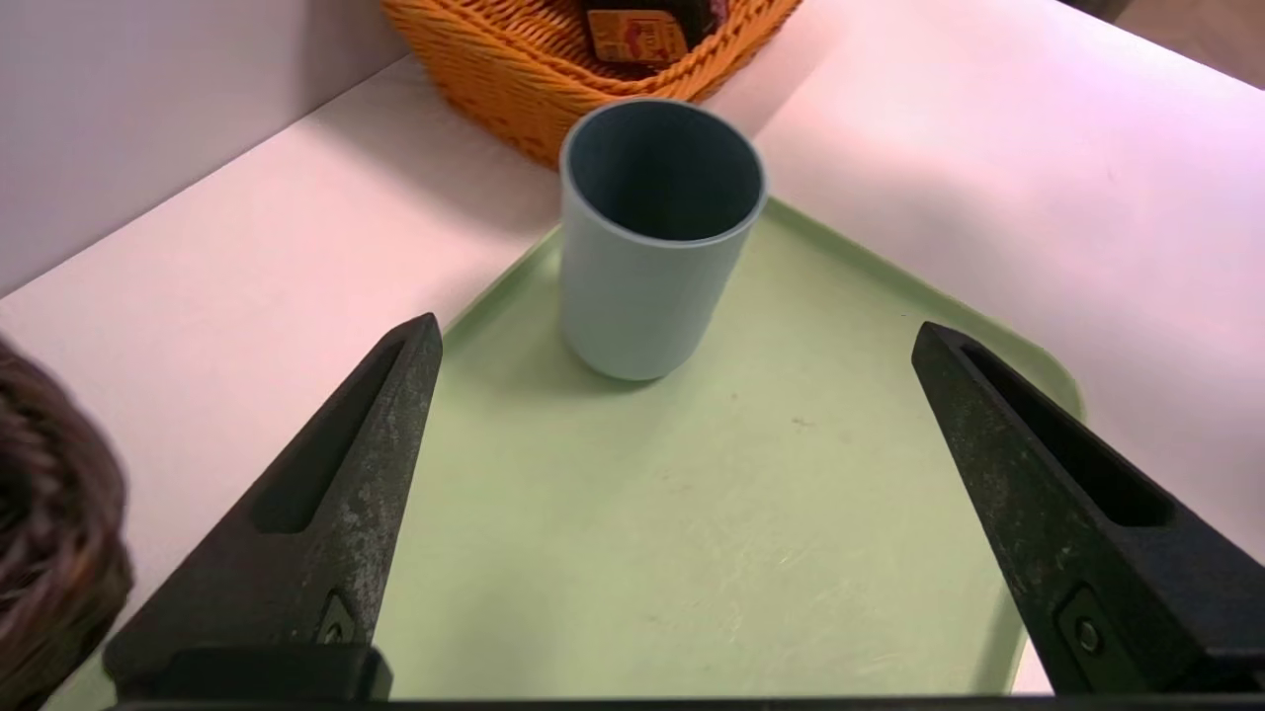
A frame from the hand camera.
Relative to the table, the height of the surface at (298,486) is 7 inches.
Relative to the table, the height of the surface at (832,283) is 0 inches.
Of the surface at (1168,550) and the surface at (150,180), the surface at (1168,550) is higher.
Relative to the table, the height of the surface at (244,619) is 7 inches.
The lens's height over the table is 10 inches.
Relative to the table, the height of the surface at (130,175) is 1 inch.
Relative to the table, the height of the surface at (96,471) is 4 inches.
